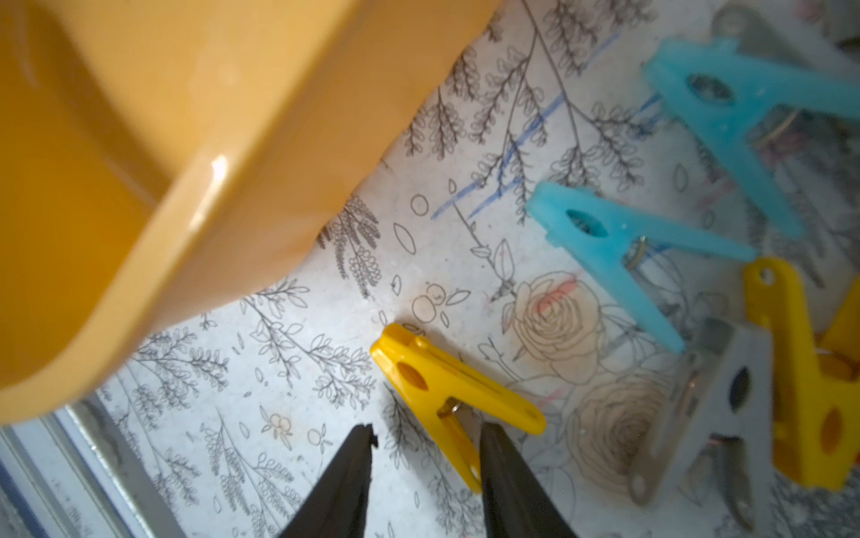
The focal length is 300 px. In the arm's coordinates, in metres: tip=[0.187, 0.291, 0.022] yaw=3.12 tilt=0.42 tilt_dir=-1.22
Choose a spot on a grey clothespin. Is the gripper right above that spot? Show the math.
Grey clothespin: at (715, 410)
Going straight down, the gripper lands at: (429, 433)
Error right in the picture ≈ 0.076 m
Error up in the picture ≈ 0.018 m
Picture right, in the arm's axes = (cos(yaw), sin(yaw)) = (cos(3.12), sin(3.12)) = (-1.000, 0.022)
Picture up, in the arm's axes = (-sin(yaw), cos(yaw)) = (-0.022, -1.000)
Move = error right × picture right + error up × picture up = 0.076 × (-1.000, 0.022) + 0.018 × (-0.022, -1.000) = (-0.076, -0.016) m
Goal = tip + move = (0.187, 0.291) + (-0.076, -0.016) = (0.111, 0.275) m
Length of the move = √((-0.076)² + (-0.016)²) = 0.078 m
Lined up (within 0.02 m)? 0.078 ≥ 0.02, so no
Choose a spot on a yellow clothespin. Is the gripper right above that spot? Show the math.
Yellow clothespin: at (434, 382)
Going straight down, the gripper lands at: (429, 433)
Error right in the picture ≈ 0.002 m
Error up in the picture ≈ 0.017 m
Picture right, in the arm's axes = (cos(yaw), sin(yaw)) = (cos(3.12), sin(3.12)) = (-1.000, 0.022)
Picture up, in the arm's axes = (-sin(yaw), cos(yaw)) = (-0.022, -1.000)
Move = error right × picture right + error up × picture up = 0.002 × (-1.000, 0.022) + 0.017 × (-0.022, -1.000) = (-0.002, -0.017) m
Goal = tip + move = (0.187, 0.291) + (-0.002, -0.017) = (0.185, 0.274) m
Length of the move = √((-0.002)² + (-0.017)²) = 0.017 m
Lined up (within 0.02 m)? 0.017 < 0.02, so yes
